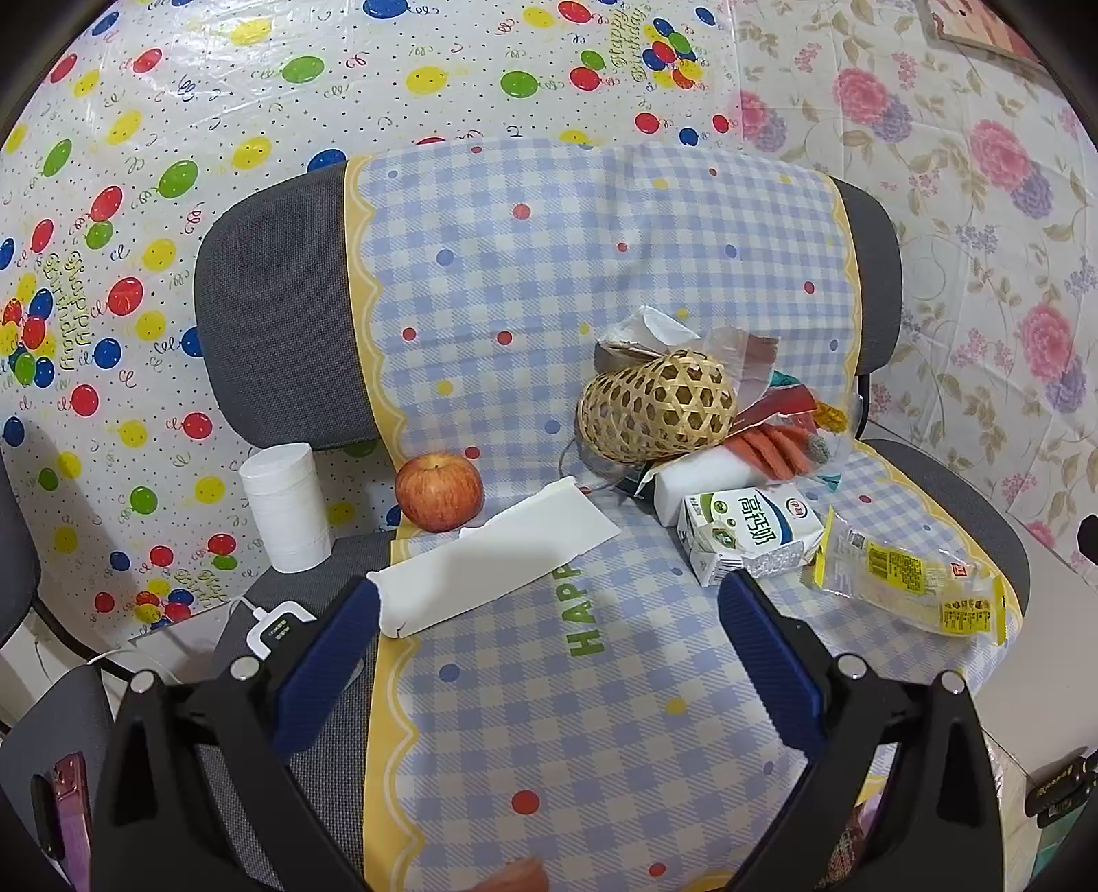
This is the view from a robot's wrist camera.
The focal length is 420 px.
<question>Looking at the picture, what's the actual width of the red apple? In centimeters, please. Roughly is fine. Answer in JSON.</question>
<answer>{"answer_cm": 8}</answer>
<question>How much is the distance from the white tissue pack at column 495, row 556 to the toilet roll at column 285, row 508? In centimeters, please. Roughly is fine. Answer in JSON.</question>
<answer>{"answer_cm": 19}</answer>
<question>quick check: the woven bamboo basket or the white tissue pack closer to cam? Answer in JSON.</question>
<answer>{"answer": "woven bamboo basket"}</answer>
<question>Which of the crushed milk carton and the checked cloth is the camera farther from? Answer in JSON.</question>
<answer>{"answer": "crushed milk carton"}</answer>
